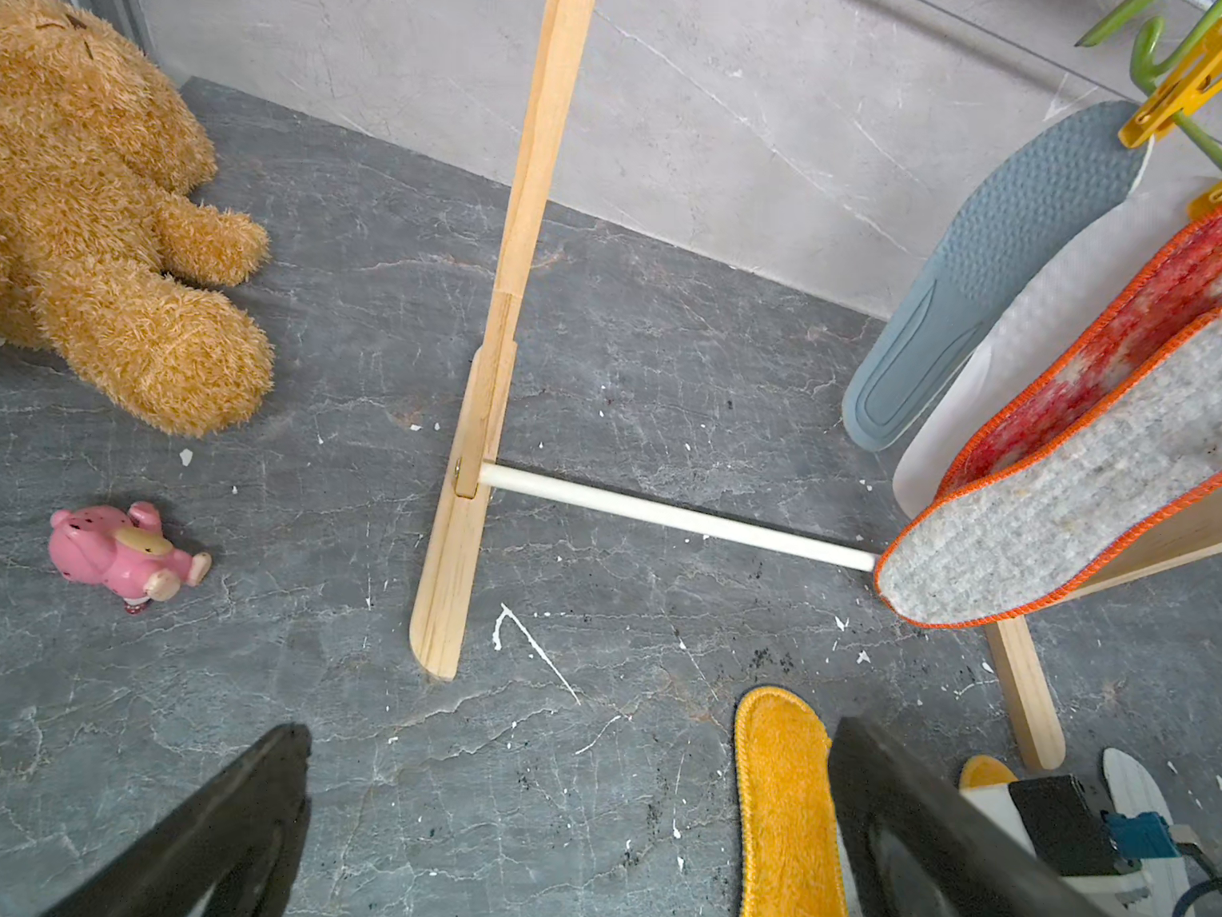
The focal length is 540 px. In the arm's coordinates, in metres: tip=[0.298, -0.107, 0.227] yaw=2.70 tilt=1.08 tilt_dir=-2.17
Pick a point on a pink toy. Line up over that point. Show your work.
Pink toy: pixel (120, 552)
Spot straight below the gripper: (453, 813)
Offset right in the image ≈ -0.170 m
Offset up in the image ≈ 0.095 m
Image right, in the arm's axes = (cos(yaw), sin(yaw)) = (cos(2.70), sin(2.70)) = (-0.904, 0.427)
Image up, in the arm's axes = (-sin(yaw), cos(yaw)) = (-0.427, -0.904)
Move = offset right × image right + offset up × image up = -0.170 × (-0.904, 0.427) + 0.095 × (-0.427, -0.904) = (0.113, -0.158) m
Goal = tip + move = (0.298, -0.107) + (0.113, -0.158) = (0.411, -0.265) m
Distance to move = √(0.113² + (-0.158)²) = 0.194 m
Lined up before the move (within 0.02 m)? 0.194 ≥ 0.02, so no
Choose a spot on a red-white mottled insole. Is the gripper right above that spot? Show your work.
Red-white mottled insole: pixel (1170, 301)
Spot straight below the gripper: (453, 813)
Offset right in the image ≈ 0.287 m
Offset up in the image ≈ 0.186 m
Image right, in the arm's axes = (cos(yaw), sin(yaw)) = (cos(2.70), sin(2.70)) = (-0.904, 0.427)
Image up, in the arm's axes = (-sin(yaw), cos(yaw)) = (-0.427, -0.904)
Move = offset right × image right + offset up × image up = 0.287 × (-0.904, 0.427) + 0.186 × (-0.427, -0.904) = (-0.339, -0.046) m
Goal = tip + move = (0.298, -0.107) + (-0.339, -0.046) = (-0.041, -0.153) m
Distance to move = √((-0.339)² + (-0.046)²) = 0.342 m
Lined up (within 0.02 m)? 0.342 ≥ 0.02, so no
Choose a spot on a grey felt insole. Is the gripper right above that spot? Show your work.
Grey felt insole: pixel (1104, 465)
Spot straight below the gripper: (453, 813)
Offset right in the image ≈ 0.285 m
Offset up in the image ≈ 0.134 m
Image right, in the arm's axes = (cos(yaw), sin(yaw)) = (cos(2.70), sin(2.70)) = (-0.904, 0.427)
Image up, in the arm's axes = (-sin(yaw), cos(yaw)) = (-0.427, -0.904)
Move = offset right × image right + offset up × image up = 0.285 × (-0.904, 0.427) + 0.134 × (-0.427, -0.904) = (-0.315, 0.001) m
Goal = tip + move = (0.298, -0.107) + (-0.315, 0.001) = (-0.017, -0.106) m
Distance to move = √((-0.315)² + 0.001²) = 0.315 m
Lined up (within 0.02 m)? 0.315 ≥ 0.02, so no
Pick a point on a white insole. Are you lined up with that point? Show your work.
White insole: pixel (1028, 332)
Spot straight below the gripper: (453, 813)
Offset right in the image ≈ 0.293 m
Offset up in the image ≈ 0.223 m
Image right, in the arm's axes = (cos(yaw), sin(yaw)) = (cos(2.70), sin(2.70)) = (-0.904, 0.427)
Image up, in the arm's axes = (-sin(yaw), cos(yaw)) = (-0.427, -0.904)
Move = offset right × image right + offset up × image up = 0.293 × (-0.904, 0.427) + 0.223 × (-0.427, -0.904) = (-0.360, -0.076) m
Goal = tip + move = (0.298, -0.107) + (-0.360, -0.076) = (-0.062, -0.183) m
Distance to move = √((-0.360)² + (-0.076)²) = 0.368 m
Lined up (within 0.02 m)? 0.368 ≥ 0.02, so no
